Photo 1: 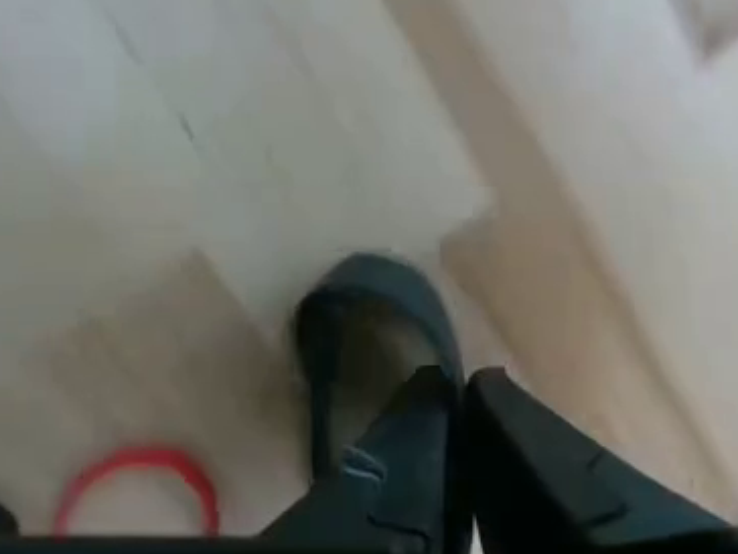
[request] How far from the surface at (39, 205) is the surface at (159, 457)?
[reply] ~1.7 inches
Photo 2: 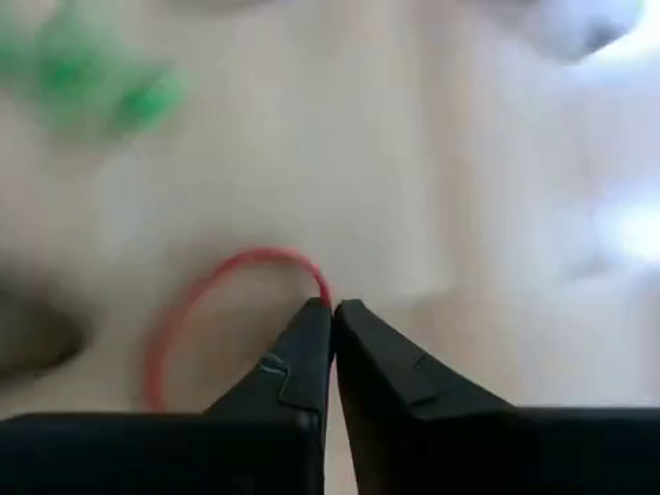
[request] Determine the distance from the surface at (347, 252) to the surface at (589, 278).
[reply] ~3.0 inches
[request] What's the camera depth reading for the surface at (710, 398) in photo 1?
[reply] ~4.7 inches
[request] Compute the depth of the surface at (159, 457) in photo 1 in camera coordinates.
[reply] ~4.2 inches
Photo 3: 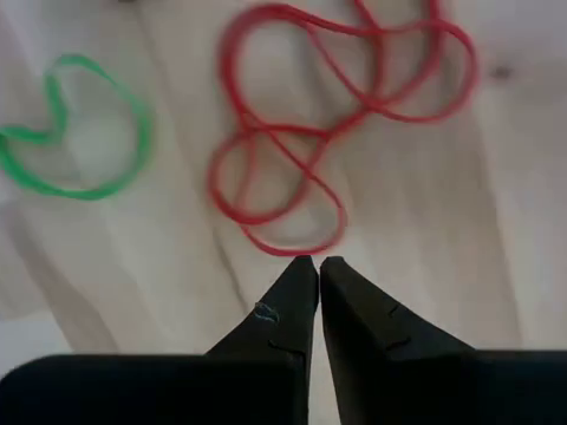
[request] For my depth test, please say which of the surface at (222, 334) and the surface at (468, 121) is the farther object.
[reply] The surface at (222, 334)
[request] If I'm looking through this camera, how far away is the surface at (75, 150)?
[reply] ~5.5 inches
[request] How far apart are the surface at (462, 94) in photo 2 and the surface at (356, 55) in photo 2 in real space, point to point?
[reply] ~1.3 inches
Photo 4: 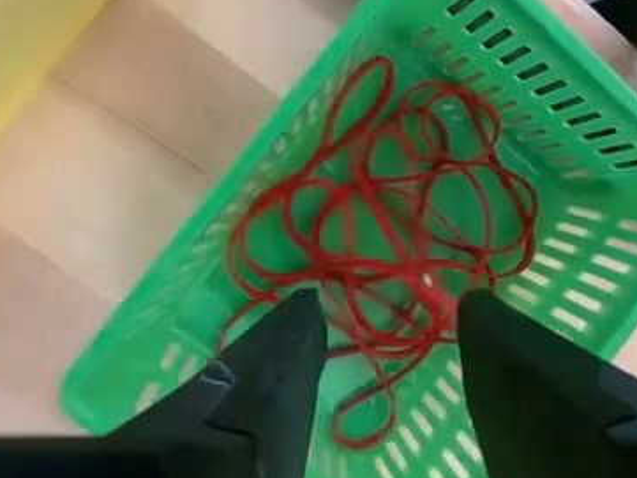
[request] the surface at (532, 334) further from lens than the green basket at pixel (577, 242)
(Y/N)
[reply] N
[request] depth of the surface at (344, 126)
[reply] ~7.5 inches
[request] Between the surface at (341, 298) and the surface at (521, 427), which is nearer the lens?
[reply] The surface at (521, 427)
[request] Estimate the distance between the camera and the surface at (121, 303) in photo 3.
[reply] ~6.2 inches
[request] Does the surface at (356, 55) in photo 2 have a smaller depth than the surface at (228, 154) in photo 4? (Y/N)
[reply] Y
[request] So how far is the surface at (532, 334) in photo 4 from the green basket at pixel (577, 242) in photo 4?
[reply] ~4.7 inches
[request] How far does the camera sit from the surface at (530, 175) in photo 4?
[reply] ~7.8 inches
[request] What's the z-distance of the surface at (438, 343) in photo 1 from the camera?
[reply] ~4.2 inches
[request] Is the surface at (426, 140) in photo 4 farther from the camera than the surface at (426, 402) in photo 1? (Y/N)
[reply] Y
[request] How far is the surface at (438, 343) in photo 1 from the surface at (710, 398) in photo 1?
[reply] ~2.2 inches
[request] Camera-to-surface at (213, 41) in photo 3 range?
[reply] ~4.7 inches
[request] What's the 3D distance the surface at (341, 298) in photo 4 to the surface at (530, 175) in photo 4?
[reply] ~3.1 inches
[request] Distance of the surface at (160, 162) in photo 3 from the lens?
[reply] ~5.3 inches
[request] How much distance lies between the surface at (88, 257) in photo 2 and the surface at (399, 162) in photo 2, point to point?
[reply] ~3.3 inches
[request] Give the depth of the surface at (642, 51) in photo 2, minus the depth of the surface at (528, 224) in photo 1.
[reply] 1.8 inches
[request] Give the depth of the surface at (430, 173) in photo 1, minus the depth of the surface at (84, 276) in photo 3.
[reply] -2.0 inches
